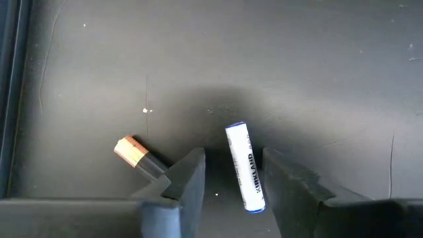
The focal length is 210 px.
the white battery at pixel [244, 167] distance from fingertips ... 8 millimeters
